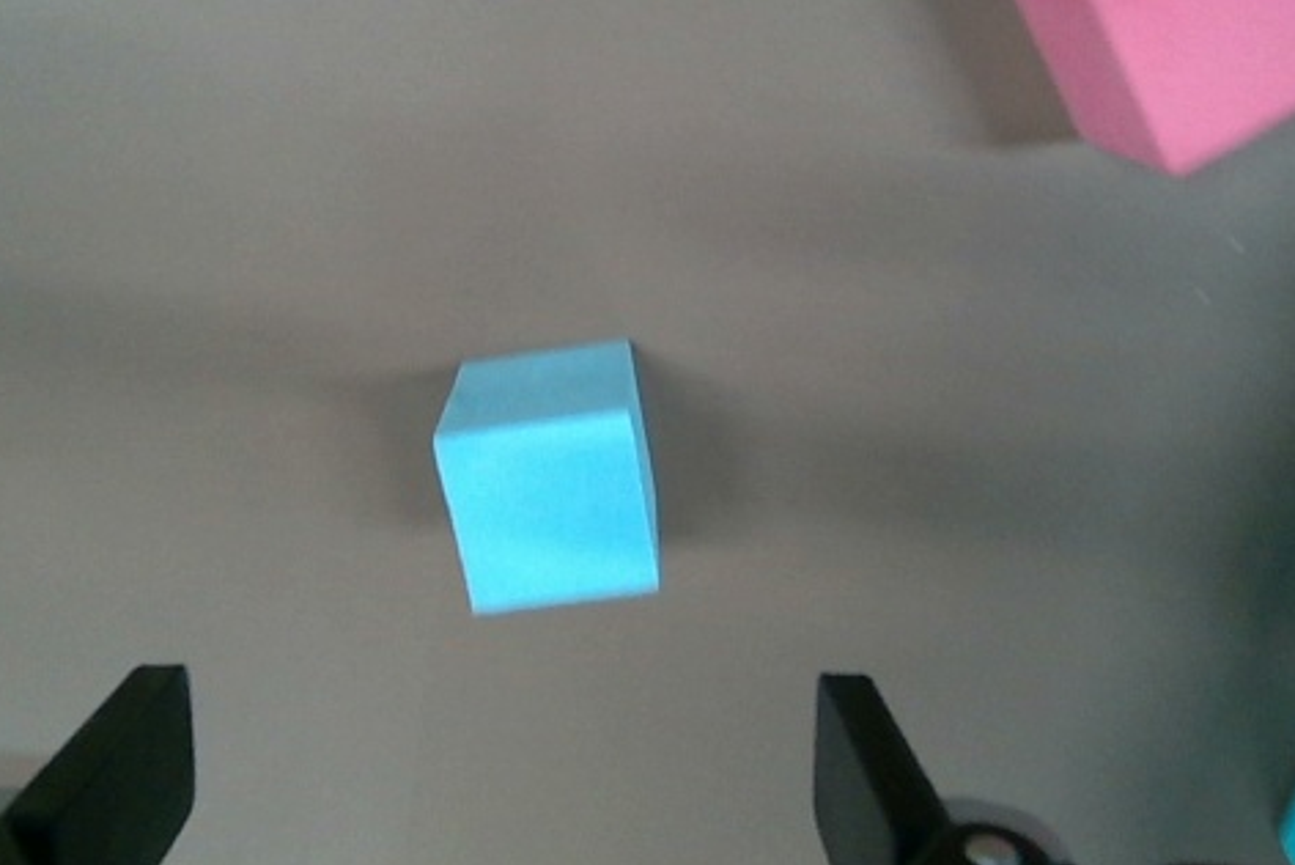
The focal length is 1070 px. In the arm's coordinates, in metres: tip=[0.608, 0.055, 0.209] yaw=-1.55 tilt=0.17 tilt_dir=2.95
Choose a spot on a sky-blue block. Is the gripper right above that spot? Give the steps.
Sky-blue block: at (541, 443)
Where the gripper would land: (567, 315)
Offset right in the image ≈ -0.004 m
Offset up in the image ≈ -0.020 m
Image right, in the arm's axes = (cos(yaw), sin(yaw)) = (cos(-1.55), sin(-1.55)) = (0.021, -1.000)
Image up, in the arm's axes = (-sin(yaw), cos(yaw)) = (1.000, 0.021)
Move = offset right × image right + offset up × image up = -0.004 × (0.021, -1.000) + (-0.020) × (1.000, 0.021) = (-0.020, 0.004) m
New position = tip + move = (0.608, 0.055) + (-0.020, 0.004) = (0.588, 0.059) m
Length of the move = √((-0.020)² + 0.004²) = 0.02040 m
Lined up (within 0.02 m)? 0.02040 ≥ 0.02, so no
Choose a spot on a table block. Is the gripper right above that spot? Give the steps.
Table block: at (1194, 17)
Where the gripper would land: (567, 315)
Offset right in the image ≈ 0.165 m
Offset up in the image ≈ 0.098 m
Image right, in the arm's axes = (cos(yaw), sin(yaw)) = (cos(-1.55), sin(-1.55)) = (0.021, -1.000)
Image up, in the arm's axes = (-sin(yaw), cos(yaw)) = (1.000, 0.021)
Move = offset right × image right + offset up × image up = 0.165 × (0.021, -1.000) + 0.098 × (1.000, 0.021) = (0.101, -0.163) m
New position = tip + move = (0.608, 0.055) + (0.101, -0.163) = (0.709, -0.108) m
Length of the move = √(0.101² + (-0.163)²) = 0.192 m
Lined up (within 0.02 m)? 0.192 ≥ 0.02, so no
